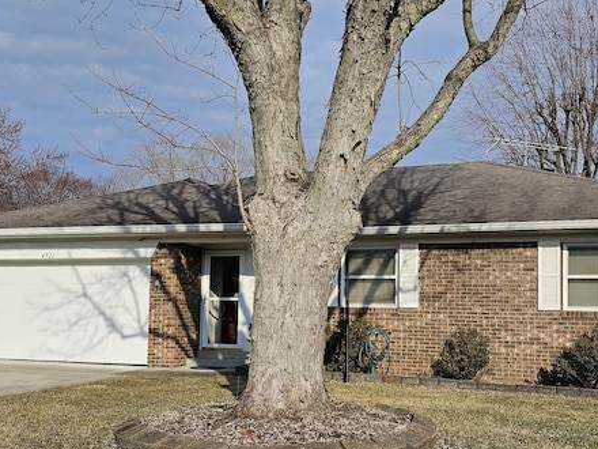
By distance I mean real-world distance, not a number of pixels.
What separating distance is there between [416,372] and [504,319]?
1.74 metres

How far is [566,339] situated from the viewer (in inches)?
424

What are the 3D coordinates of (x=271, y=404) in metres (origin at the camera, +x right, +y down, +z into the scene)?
(-0.24, 1.56, 5.91)

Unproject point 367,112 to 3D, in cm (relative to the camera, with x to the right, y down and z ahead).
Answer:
(62, -100, 622)

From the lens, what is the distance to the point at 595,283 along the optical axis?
1078 cm

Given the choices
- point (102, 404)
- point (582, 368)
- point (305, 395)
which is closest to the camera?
point (305, 395)

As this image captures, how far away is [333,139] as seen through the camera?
6.13 metres

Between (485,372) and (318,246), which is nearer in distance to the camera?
(318,246)

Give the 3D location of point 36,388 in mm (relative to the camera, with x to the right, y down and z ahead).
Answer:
(-3780, 2359, 9931)

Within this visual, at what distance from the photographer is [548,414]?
777 cm

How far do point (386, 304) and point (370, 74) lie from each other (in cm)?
653

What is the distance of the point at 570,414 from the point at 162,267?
25.8 ft

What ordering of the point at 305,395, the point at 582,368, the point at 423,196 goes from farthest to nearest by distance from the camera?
the point at 423,196, the point at 582,368, the point at 305,395

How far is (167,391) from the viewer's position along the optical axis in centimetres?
955

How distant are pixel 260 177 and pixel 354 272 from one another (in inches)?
251

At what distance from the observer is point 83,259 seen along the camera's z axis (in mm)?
13717

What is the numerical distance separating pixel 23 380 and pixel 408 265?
6.55 metres

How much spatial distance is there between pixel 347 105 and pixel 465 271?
241 inches

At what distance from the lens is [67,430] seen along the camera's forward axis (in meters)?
6.62

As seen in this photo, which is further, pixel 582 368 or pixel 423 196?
pixel 423 196

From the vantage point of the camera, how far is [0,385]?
33.5 ft

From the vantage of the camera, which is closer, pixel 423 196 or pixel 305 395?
pixel 305 395

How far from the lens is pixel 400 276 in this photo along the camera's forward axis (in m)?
11.9
